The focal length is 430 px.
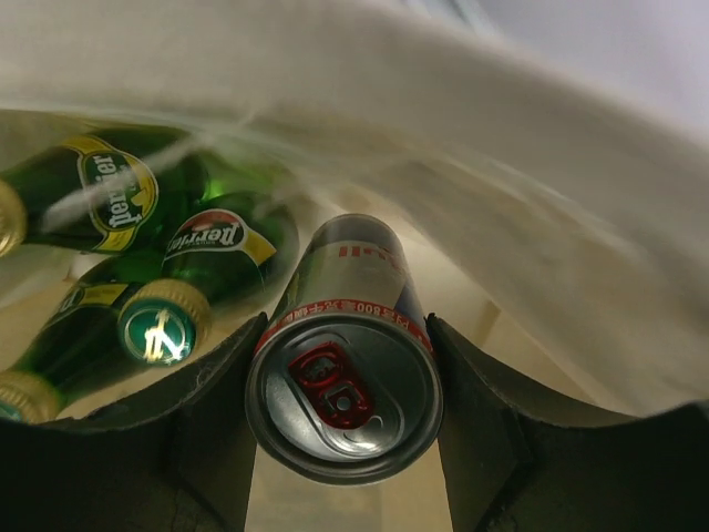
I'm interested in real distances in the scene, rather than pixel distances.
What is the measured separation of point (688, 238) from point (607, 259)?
1.70 inches

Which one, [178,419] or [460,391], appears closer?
[178,419]

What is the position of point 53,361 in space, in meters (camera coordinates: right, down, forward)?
(-0.119, 0.038, 0.171)

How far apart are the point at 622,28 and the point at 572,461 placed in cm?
23.7

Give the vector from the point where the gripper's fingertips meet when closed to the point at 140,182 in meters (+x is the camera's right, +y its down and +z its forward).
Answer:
(-0.097, -0.060, 0.051)

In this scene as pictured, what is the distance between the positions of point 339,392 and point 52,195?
14.0 centimetres

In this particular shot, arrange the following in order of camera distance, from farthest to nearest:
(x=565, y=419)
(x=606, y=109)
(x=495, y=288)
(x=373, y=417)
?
(x=495, y=288)
(x=606, y=109)
(x=373, y=417)
(x=565, y=419)

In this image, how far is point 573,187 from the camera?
0.240 meters

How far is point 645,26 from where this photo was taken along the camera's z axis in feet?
0.660

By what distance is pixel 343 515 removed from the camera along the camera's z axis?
24.8 centimetres

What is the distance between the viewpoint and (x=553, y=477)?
0.056 meters

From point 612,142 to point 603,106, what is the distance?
0.064 feet

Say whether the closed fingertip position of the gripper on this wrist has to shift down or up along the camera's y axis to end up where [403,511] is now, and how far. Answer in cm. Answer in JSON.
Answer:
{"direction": "down", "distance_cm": 12.2}

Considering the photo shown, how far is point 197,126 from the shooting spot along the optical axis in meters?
0.234

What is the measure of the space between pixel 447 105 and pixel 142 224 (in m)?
0.166

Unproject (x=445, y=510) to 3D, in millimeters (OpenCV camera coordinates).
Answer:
(55, 144, 254)

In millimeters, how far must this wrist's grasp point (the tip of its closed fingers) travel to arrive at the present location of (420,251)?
124

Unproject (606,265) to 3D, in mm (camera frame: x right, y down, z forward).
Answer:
(149, -1, 253)

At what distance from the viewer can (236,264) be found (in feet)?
0.627

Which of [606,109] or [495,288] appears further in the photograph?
[495,288]

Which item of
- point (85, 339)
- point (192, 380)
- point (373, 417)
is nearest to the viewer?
point (192, 380)

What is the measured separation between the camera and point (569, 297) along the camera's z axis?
26.0 centimetres

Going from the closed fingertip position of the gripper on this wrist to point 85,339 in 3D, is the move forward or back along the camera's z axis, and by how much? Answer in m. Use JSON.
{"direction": "forward", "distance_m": 0.036}

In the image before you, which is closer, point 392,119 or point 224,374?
point 224,374

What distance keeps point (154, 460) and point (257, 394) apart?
0.163 feet

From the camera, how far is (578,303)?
0.856 feet

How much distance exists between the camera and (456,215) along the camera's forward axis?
0.810 feet
